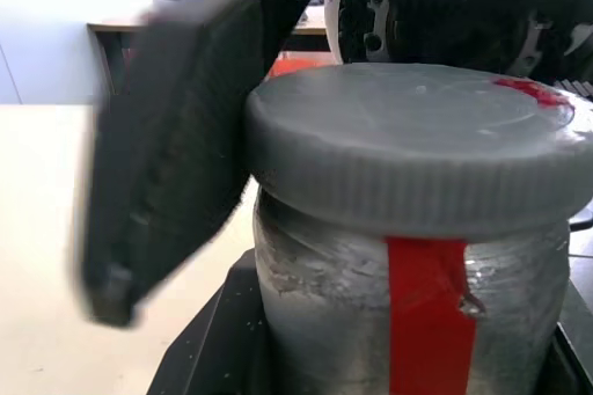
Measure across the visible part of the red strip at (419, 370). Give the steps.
Physical span ≈ 1.0 cm
Edges: (391, 370), (468, 371)
Span in pixels = √((468 − 391)² + (371 − 370)²) = 77 px
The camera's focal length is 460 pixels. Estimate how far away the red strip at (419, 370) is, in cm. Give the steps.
Depth = focal length × physical span ÷ span in pixels = 460 × 1.0 ÷ 77 = 6.0 cm
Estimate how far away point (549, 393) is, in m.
0.065
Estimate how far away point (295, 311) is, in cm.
6.1
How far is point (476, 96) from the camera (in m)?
0.067
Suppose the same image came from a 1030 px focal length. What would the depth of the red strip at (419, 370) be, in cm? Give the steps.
Depth = focal length × physical span ÷ span in pixels = 1030 × 1.0 ÷ 77 = 13.4 cm
